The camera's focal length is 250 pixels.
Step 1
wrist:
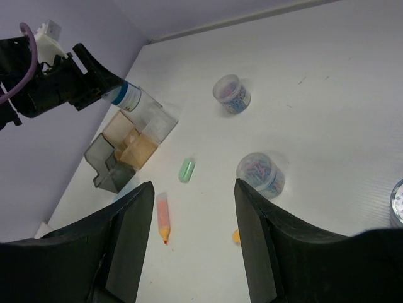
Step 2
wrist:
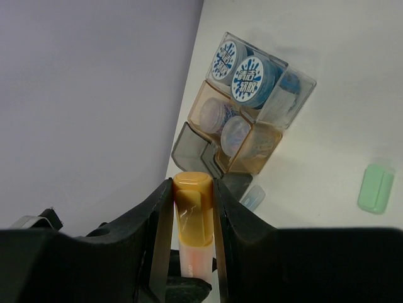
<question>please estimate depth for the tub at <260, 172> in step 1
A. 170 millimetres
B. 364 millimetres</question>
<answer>B</answer>
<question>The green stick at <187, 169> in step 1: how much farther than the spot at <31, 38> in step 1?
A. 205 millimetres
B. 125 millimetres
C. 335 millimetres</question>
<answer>B</answer>
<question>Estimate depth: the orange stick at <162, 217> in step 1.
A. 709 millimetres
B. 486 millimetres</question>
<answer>B</answer>
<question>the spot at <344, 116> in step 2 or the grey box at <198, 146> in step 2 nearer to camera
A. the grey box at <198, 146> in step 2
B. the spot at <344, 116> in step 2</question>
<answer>B</answer>
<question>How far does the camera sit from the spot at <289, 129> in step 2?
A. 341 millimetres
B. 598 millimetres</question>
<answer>A</answer>
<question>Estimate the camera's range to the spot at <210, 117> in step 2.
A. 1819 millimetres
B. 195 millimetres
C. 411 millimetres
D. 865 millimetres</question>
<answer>C</answer>
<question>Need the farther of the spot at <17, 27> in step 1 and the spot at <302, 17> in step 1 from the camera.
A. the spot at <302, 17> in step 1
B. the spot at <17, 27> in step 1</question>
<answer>B</answer>
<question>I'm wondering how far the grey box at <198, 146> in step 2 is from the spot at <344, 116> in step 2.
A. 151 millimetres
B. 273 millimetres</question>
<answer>B</answer>
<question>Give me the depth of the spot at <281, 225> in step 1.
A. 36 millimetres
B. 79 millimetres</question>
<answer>B</answer>
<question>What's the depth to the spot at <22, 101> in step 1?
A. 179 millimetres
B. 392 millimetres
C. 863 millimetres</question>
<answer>B</answer>
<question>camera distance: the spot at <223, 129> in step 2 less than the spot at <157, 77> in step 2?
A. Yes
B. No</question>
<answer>A</answer>
